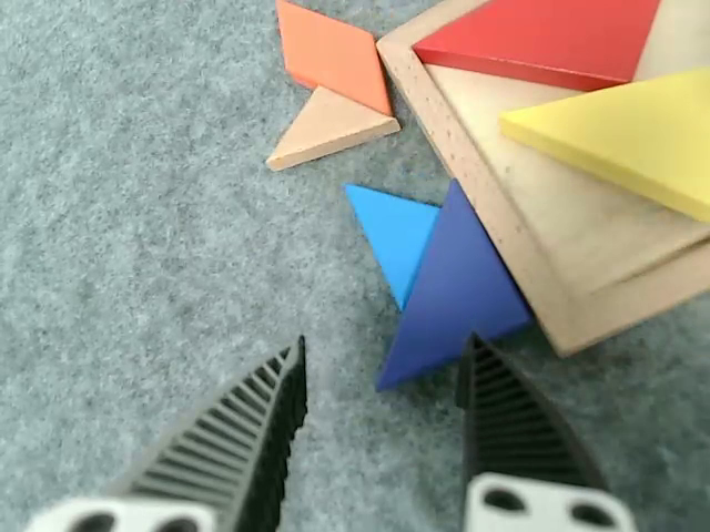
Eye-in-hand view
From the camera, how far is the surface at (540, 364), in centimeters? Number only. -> 13.1
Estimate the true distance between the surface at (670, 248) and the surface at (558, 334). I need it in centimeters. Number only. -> 3.5
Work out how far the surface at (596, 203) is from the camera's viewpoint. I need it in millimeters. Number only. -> 134
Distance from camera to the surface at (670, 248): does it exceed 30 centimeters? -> No
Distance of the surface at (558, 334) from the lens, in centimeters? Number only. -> 12.8
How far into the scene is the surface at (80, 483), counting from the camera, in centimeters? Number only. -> 16.3
